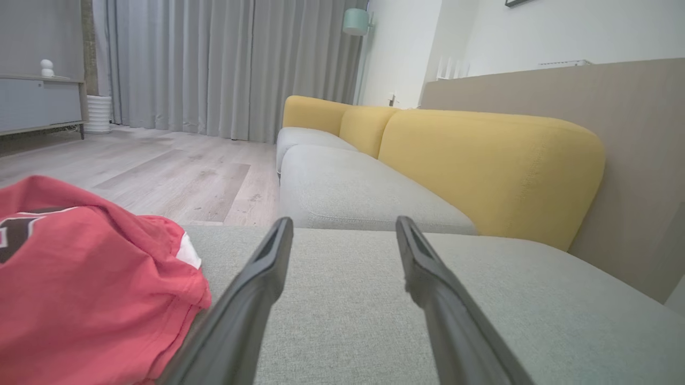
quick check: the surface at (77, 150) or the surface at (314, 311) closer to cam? the surface at (314, 311)
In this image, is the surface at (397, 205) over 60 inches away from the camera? no
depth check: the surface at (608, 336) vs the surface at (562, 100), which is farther the surface at (562, 100)
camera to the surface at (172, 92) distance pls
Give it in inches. roughly 119.8 inches
